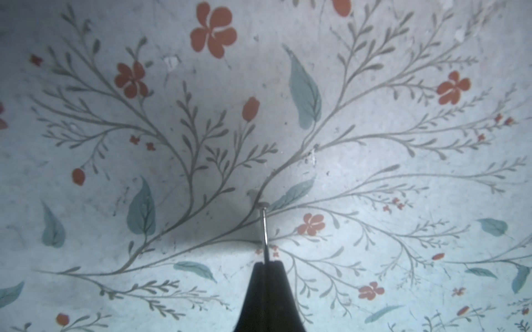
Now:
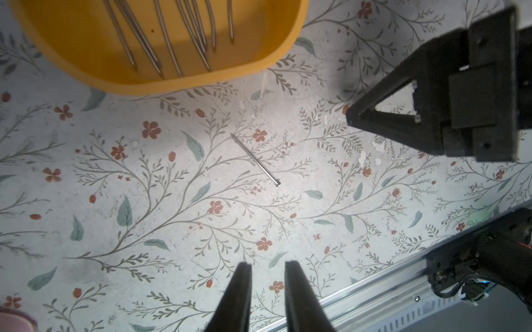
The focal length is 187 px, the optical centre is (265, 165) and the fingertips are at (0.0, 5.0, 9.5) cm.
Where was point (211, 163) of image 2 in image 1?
[330, 138]
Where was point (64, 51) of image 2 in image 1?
out of view
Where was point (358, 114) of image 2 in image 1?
out of view
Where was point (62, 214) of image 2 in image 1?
[21, 198]
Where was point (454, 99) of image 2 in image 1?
out of view
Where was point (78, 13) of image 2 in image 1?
out of view
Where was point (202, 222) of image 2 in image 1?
[280, 247]
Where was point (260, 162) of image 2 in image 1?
[426, 152]
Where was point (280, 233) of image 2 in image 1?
[404, 280]
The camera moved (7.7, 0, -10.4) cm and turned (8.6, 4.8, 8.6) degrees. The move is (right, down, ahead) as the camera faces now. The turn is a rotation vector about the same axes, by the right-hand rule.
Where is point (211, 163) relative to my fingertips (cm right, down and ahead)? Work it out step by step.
Same point in image 1: (330, 138)
Lens distortion: small
With the camera's turn undone = (330, 138) rotated by (-8.6, -4.8, -8.6) degrees = (310, 159)
Shift in x = 310 - 211 = 99 px
Pixels from centre = 310 - 265 = 45 px
Depth = (focal length * move right - pixels from centre * move ahead) / shift = (187 * 7.7 - 45 * (-10.4)) / 99 = (1439.9 - (-468)) / 99 = 1907.9 / 99 = 19.3 cm
Right of the camera = (x - centre x) * depth / focal length = (211 - 265) * 19.3 / 187 = -5.6 cm
Down from the camera = (y - centre y) * depth / focal length = (163 - 165) * 19.3 / 187 = -0.2 cm
From the fingertips = (right, down, depth) - fingertips = (-5.6, -0.2, 19.3) - (0.0, 5.0, 9.5) = (-5.6, -5.2, 9.8) cm
Between the fingers? no
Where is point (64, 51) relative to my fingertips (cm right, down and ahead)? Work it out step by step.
Same point in image 1: out of view, so can't triangulate
Estimated depth: about 10.4 cm
Right of the camera: about -11.2 cm
Down from the camera: about -6.0 cm
From the fingertips = (right, down, depth) - fingertips = (-11.2, -6.0, 10.4) - (0.0, 5.0, 9.5) = (-11.2, -11.0, 0.9) cm
Between the fingers? no
